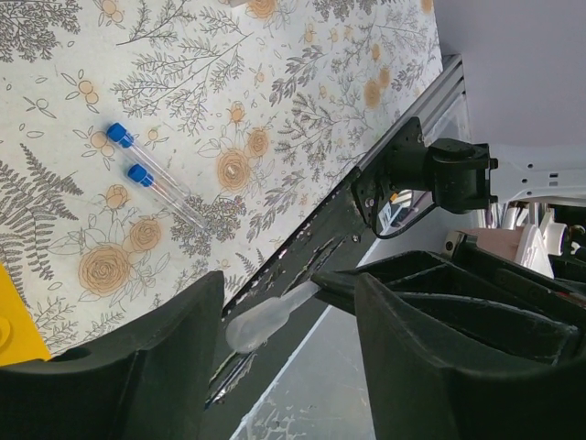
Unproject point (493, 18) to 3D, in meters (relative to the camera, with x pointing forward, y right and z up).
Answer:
(0.666, 0.343, 0.343)

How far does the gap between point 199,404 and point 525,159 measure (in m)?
0.475

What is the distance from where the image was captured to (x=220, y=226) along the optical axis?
1.248ft

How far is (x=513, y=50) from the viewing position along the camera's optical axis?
0.680 meters

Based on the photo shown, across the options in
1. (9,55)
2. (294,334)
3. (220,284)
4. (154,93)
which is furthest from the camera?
(294,334)

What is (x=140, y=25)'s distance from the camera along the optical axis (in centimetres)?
30.0

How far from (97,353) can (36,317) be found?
0.254 metres

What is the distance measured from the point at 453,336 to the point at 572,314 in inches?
5.14

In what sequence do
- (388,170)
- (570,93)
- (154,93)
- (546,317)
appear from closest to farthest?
1. (546,317)
2. (154,93)
3. (388,170)
4. (570,93)

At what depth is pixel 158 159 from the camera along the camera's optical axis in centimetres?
32.5

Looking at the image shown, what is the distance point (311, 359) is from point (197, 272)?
227mm

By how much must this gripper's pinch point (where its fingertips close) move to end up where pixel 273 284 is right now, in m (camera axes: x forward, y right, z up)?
(0.296, -0.021, -0.053)

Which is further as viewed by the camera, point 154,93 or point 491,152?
point 491,152

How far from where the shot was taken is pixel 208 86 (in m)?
0.351

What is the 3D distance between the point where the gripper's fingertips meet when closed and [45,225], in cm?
20.9

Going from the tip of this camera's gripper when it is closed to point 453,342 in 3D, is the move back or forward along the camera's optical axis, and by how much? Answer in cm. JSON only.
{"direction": "back", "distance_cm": 7.1}

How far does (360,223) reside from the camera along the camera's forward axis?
557 millimetres

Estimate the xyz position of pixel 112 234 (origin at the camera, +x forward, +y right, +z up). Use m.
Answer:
(0.305, -0.140, -0.011)

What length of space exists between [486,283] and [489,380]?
6.98 inches

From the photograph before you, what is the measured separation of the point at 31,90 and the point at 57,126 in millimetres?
26

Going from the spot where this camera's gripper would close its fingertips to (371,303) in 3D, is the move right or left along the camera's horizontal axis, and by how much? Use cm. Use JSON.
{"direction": "right", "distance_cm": 2.4}

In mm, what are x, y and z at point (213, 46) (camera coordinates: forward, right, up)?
(349, -70, 154)

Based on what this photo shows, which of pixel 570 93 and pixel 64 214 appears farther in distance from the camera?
pixel 570 93

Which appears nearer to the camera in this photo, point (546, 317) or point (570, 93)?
point (546, 317)

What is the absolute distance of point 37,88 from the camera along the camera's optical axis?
10.09 inches

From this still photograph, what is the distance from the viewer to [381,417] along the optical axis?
102 millimetres

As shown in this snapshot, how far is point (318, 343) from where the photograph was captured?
20.45 inches
